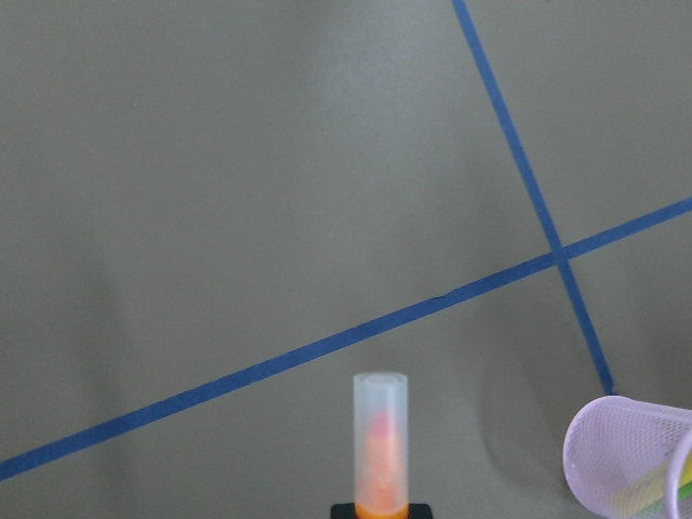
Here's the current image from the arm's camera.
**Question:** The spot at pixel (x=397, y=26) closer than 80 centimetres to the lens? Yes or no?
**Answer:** yes

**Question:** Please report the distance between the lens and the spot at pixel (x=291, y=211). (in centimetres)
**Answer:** 33.5 centimetres from the camera.

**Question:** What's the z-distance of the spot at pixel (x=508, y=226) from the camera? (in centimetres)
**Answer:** Looks like 36.4 centimetres.

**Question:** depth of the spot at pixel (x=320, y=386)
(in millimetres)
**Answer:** Approximately 325 millimetres.

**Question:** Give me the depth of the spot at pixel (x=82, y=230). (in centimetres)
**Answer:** 30.9 centimetres from the camera.

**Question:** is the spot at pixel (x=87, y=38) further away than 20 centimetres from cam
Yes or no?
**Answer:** yes

